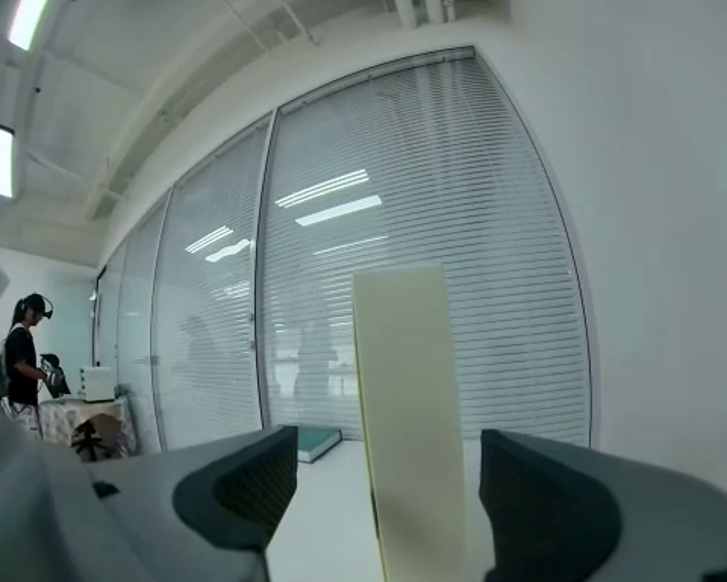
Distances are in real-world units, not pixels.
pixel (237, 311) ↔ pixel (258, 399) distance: 0.374 m
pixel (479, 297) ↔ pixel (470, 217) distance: 0.240 m
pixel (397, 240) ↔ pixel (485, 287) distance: 0.293 m
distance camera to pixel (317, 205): 0.848 m
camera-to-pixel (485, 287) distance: 0.568 m
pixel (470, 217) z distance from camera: 0.620 m
